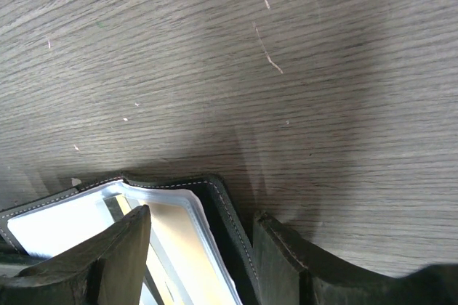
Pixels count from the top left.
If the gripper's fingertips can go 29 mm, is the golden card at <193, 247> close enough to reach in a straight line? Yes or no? yes
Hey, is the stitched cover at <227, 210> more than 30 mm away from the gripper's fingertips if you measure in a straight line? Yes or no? no
